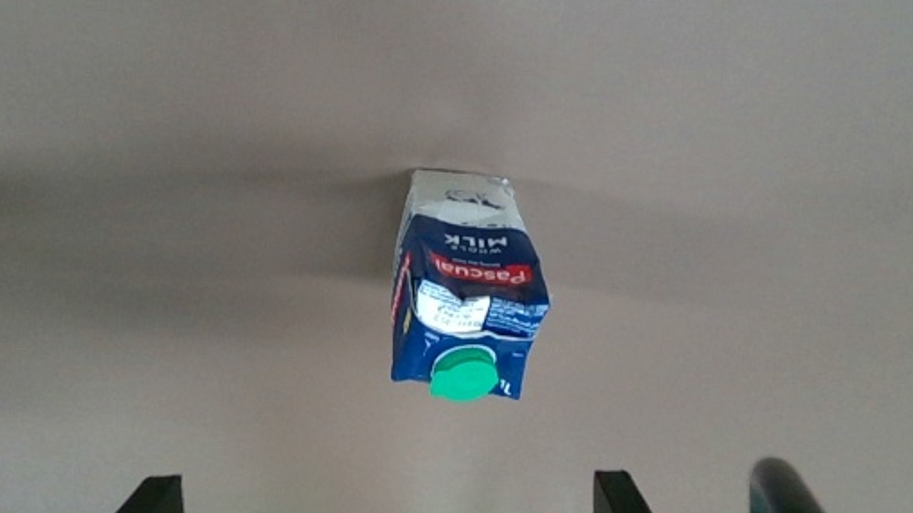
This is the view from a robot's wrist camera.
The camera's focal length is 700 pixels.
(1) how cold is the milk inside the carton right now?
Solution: Can't tell its temperature from a photo.
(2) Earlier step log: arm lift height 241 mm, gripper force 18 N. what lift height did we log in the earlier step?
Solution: 241 mm
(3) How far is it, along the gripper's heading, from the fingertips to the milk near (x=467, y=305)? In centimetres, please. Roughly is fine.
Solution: 17 cm.
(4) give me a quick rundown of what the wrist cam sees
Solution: A blue and white Pascual whole milk carton with a green cap stands on a plain, light greyish-brown surface. Soft shadows spread out on both sides of it. Dark parts, probably the gripper's, poke in along the bottom edge.
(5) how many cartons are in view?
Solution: There is one carton in view.
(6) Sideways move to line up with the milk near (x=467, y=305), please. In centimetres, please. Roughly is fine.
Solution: 3 cm right.
